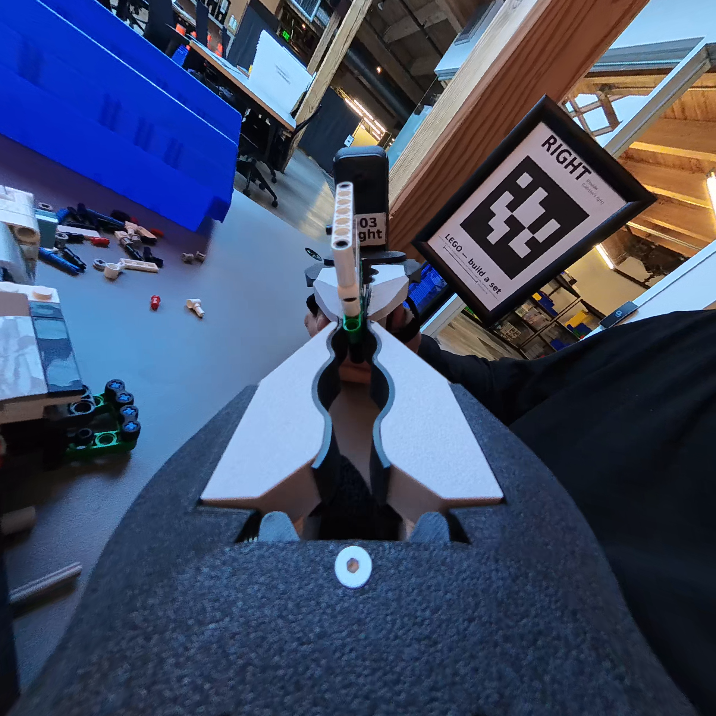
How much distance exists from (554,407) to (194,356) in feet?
1.194

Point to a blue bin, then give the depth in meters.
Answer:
(116, 128), 0.251 meters

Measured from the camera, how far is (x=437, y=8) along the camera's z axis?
4542 millimetres

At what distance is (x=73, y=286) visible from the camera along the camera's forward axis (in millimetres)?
189

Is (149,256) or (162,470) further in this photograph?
(149,256)

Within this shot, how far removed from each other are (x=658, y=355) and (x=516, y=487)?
0.357 meters

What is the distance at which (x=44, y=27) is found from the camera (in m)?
0.205

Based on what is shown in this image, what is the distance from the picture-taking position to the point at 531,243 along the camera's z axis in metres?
0.554

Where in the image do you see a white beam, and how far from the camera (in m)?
(342,232), 0.110 m

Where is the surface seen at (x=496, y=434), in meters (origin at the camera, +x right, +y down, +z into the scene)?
(0.037, 0.020, 0.079)

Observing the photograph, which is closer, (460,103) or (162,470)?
(162,470)

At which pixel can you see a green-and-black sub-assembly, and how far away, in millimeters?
(104,422), 145 millimeters

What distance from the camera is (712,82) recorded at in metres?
2.898

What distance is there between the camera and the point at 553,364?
391 millimetres

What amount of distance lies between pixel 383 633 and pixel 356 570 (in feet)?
0.035

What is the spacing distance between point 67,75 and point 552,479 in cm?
38.5

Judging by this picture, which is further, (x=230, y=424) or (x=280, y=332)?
(x=280, y=332)

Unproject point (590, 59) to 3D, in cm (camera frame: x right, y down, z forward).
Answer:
(45.9, -59.0, 59.3)

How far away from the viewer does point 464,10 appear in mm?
3905

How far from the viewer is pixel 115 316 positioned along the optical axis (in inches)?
7.57
